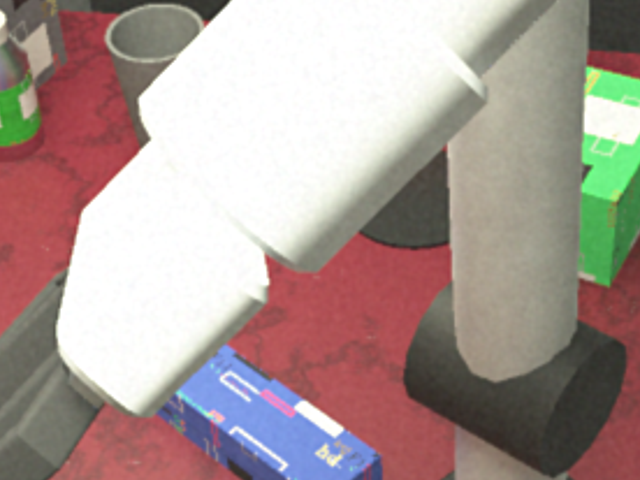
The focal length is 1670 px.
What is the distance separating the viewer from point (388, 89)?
0.44 metres

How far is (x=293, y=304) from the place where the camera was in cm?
108.6

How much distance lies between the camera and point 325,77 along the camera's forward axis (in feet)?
1.43

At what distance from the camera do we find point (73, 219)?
1161 millimetres

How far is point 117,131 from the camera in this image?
123.1cm

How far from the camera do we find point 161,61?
44.64 inches

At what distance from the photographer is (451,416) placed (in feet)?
2.68
